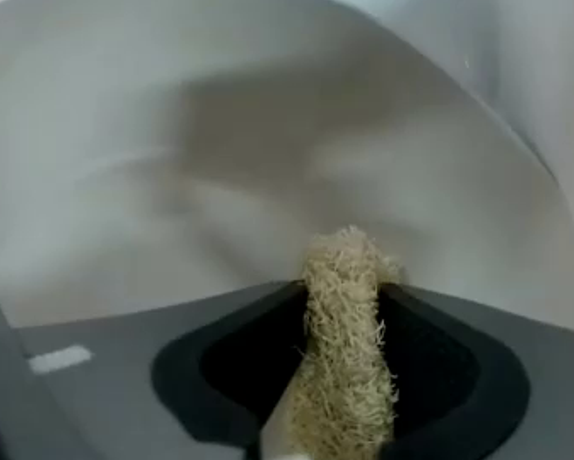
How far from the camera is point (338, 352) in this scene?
86mm

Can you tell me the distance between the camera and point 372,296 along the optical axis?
0.085 m

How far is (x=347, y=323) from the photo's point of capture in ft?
0.279

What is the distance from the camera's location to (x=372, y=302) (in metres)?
0.085

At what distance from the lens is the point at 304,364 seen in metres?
0.092
